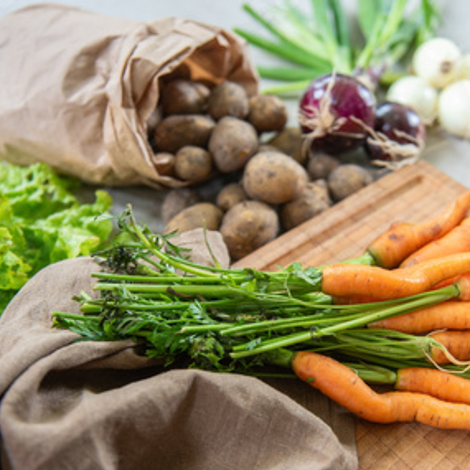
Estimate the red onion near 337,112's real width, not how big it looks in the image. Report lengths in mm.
62 mm
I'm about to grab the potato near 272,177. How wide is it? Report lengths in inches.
1.8 in
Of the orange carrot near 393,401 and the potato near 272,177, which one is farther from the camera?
the potato
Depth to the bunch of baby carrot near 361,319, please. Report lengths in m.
0.448 m
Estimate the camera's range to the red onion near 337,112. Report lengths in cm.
60.4 cm
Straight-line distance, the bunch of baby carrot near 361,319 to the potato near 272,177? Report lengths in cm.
15.5 cm
